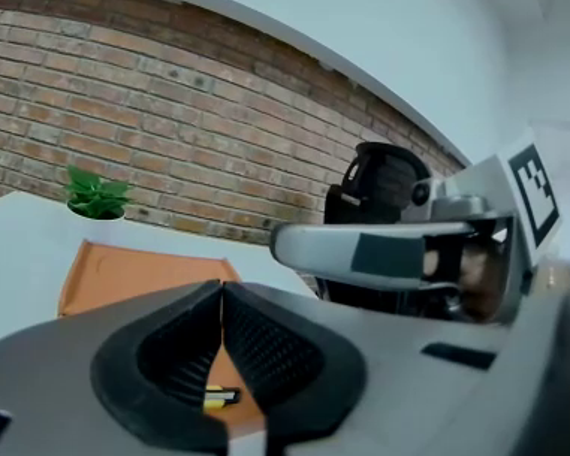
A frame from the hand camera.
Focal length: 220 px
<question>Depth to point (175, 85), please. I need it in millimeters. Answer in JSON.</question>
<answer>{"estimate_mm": 537}</answer>
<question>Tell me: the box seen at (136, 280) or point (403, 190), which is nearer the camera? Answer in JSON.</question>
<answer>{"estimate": "box seen at (136, 280)"}</answer>
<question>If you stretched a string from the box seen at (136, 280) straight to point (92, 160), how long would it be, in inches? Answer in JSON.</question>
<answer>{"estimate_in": 20.7}</answer>
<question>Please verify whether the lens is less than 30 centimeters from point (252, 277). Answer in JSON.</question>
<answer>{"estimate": false}</answer>
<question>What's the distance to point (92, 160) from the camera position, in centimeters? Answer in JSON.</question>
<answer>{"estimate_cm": 50.3}</answer>
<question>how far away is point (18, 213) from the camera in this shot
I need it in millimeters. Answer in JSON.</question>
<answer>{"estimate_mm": 287}</answer>
